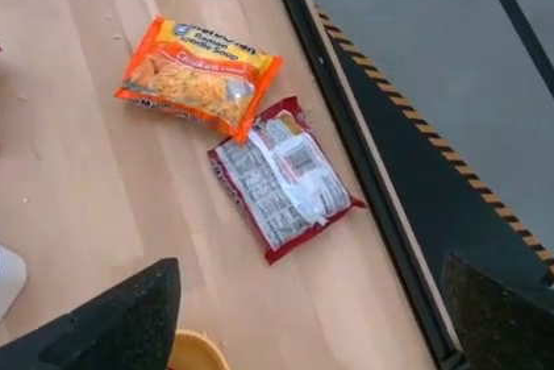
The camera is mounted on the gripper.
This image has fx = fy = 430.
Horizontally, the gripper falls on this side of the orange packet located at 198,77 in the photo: right
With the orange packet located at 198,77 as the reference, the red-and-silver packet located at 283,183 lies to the right in the picture.
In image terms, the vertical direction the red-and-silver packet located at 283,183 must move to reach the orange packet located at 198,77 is up.
